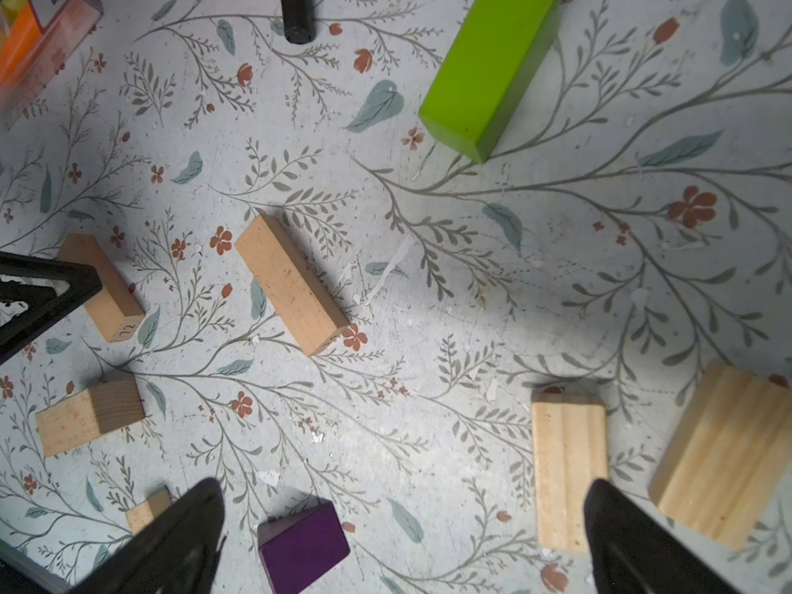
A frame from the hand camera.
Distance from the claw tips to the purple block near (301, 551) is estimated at 13.9 cm.
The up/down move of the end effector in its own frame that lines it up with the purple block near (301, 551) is 11.6 cm down.
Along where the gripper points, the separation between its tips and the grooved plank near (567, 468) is 4.3 cm.
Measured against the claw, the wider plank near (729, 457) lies right.
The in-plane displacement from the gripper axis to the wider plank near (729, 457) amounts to 12.2 cm right and 2.5 cm down.
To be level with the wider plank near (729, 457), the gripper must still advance 3.1 cm.
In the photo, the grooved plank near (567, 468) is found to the right of the gripper.
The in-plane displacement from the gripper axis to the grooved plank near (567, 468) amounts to 7.0 cm right and 4.4 cm down.
